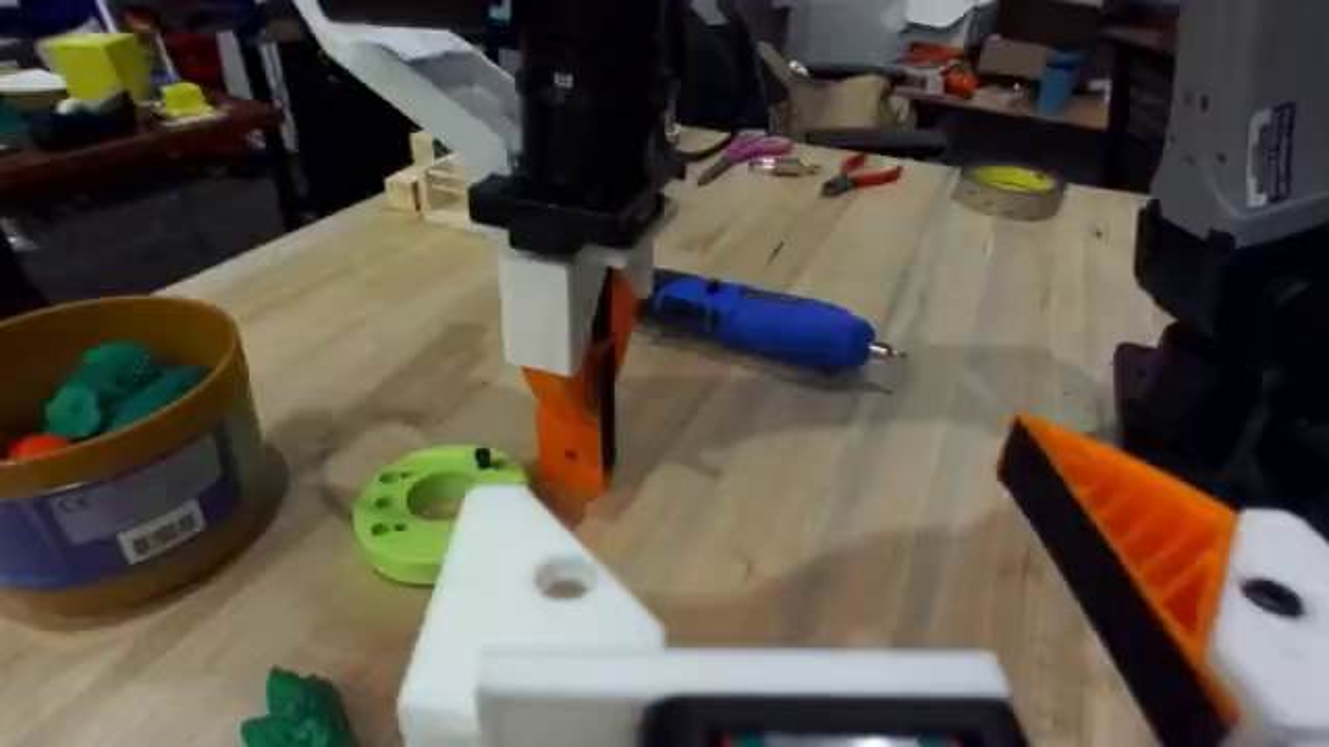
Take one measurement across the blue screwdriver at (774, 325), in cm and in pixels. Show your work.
True span ≈ 4.4 cm
Opposite edges: (766, 357), (782, 294)
Span in pixels = √((782 - 766)² + (357 - 294)²) = 65 px
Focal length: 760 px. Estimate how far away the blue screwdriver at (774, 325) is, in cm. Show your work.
Depth = focal length × true span / span in pixels = 760 × 4.4 / 65 = 51.4 cm
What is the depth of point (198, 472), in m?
0.33
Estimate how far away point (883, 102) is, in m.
1.51
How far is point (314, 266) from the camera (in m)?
0.65
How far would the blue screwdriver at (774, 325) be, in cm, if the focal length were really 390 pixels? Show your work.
Depth = focal length × true span / span in pixels = 390 × 4.4 / 65 = 26.4 cm
